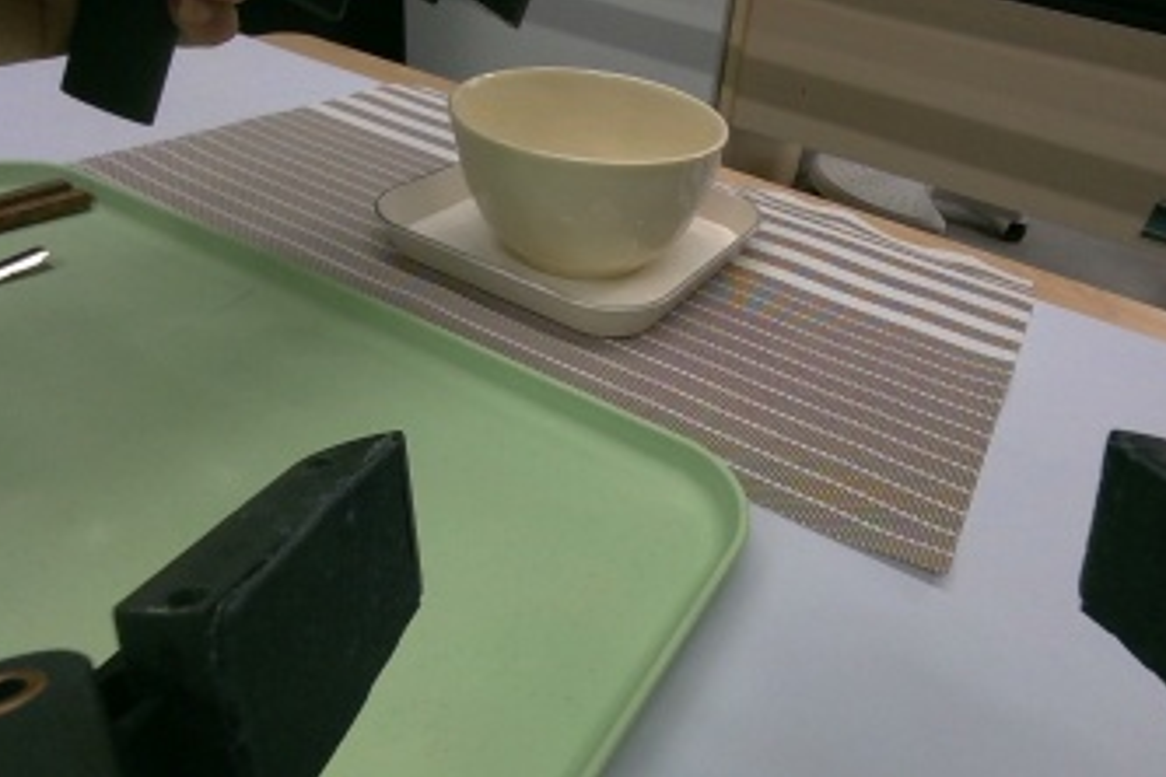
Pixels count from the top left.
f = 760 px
Query: Would the striped placemat at (828, 365) be right of centre in a horizontally flipped copy of this image?
Options: no | yes
Result: no
Query: Was the camera aimed too far right to have the tray at (173, 362) centred?
Options: yes | no
Result: yes
Query: Which side should I shove the striped placemat at (828, 365) from, left or right, so it slides out of the frame across the closer side edge?
Options: right | left
Result: left
